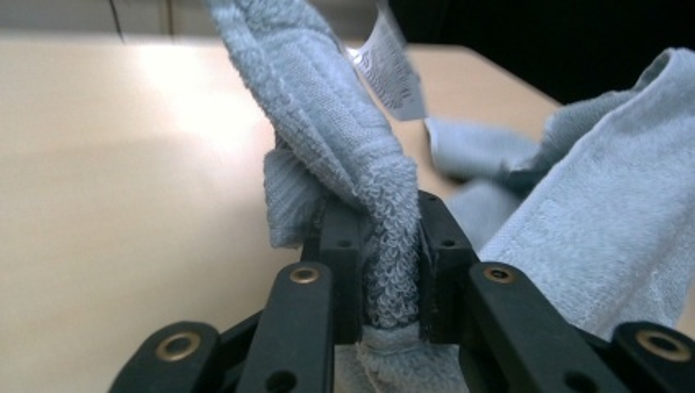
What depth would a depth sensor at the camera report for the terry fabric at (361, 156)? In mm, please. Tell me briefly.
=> Close to 93 millimeters.
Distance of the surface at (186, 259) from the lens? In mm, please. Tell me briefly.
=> Estimated at 201 millimeters.
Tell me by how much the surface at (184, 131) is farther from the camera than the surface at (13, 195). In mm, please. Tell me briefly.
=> 78 millimeters farther.
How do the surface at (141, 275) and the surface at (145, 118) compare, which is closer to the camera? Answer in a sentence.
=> The surface at (141, 275) is nearer.
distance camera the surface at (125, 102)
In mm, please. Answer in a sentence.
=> The depth is 287 millimeters.
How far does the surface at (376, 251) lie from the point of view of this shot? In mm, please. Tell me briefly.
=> Maybe 91 millimeters.
